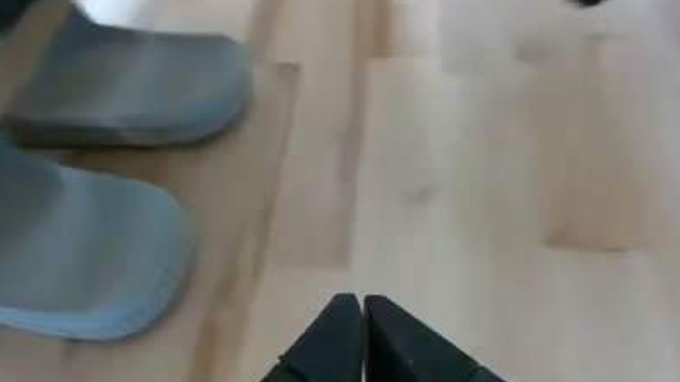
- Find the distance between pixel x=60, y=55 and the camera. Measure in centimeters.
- 34.8 centimeters
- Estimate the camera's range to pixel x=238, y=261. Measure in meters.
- 0.273 meters
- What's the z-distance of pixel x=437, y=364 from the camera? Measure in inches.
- 2.9 inches
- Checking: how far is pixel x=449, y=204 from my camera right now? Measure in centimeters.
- 28.5 centimeters
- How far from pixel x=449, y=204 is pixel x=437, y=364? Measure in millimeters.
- 215 millimeters
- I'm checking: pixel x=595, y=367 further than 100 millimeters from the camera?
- yes
